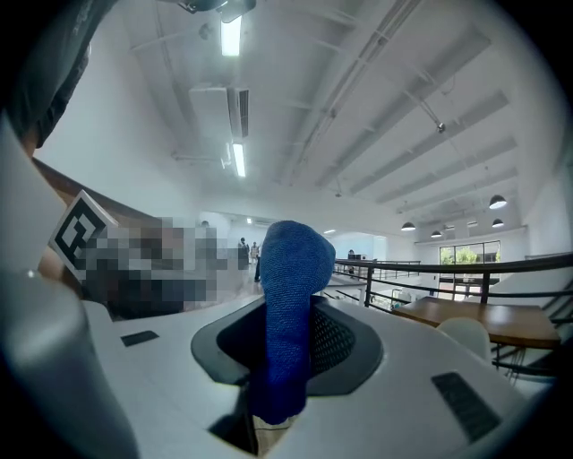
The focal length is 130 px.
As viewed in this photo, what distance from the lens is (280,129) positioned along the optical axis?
2.38 meters

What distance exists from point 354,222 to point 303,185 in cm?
234.8

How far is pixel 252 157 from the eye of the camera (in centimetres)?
314.6

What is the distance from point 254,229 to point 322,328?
425.7 cm

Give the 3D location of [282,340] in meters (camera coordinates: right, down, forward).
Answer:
(-0.003, 0.077, 0.079)

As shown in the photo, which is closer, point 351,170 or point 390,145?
point 390,145

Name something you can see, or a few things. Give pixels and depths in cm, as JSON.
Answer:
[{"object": "cloth", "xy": [289, 305], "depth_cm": 8.6}]

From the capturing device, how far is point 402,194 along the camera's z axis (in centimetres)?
382.9

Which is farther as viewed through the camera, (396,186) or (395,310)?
(396,186)

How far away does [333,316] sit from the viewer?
69 millimetres

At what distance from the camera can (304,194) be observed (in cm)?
436.7

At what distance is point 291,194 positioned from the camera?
14.031ft

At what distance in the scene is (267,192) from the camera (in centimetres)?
411.4

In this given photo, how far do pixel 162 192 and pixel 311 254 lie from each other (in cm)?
371.3

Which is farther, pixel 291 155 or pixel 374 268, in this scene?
pixel 291 155

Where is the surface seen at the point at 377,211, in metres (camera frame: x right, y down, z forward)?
(3.641, -0.725, 4.880)

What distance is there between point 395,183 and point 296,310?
5170 millimetres

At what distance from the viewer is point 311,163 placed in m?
3.44
